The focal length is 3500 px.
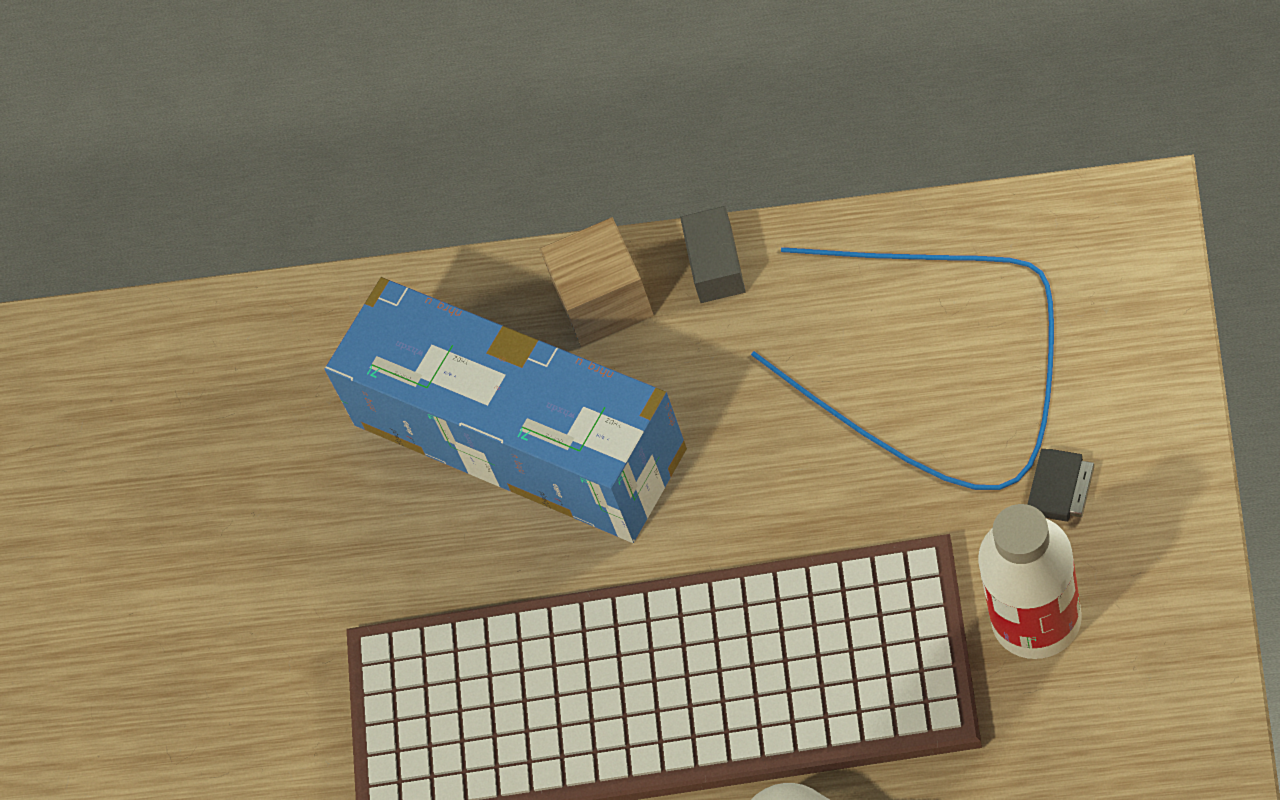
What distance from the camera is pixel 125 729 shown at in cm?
206.7

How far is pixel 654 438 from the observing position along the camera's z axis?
2033mm

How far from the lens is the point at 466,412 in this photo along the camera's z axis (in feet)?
6.688

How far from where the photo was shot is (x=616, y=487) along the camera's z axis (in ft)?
6.585

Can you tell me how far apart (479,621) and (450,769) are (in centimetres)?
9.2

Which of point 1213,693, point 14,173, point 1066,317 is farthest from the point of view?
point 14,173

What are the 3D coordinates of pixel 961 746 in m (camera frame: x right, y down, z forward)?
(0.180, 0.194, 1.962)

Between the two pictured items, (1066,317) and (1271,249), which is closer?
(1066,317)

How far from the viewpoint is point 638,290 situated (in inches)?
82.79

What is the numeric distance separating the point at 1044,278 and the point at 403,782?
0.486 meters

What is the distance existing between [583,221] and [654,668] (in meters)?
1.082

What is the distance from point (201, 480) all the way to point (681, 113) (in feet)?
3.399

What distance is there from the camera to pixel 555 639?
6.648ft

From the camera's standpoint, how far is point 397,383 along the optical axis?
80.93 inches

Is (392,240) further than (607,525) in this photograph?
Yes

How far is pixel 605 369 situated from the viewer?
203.6cm

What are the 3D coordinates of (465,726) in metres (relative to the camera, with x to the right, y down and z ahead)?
(-0.100, 0.187, 2.011)
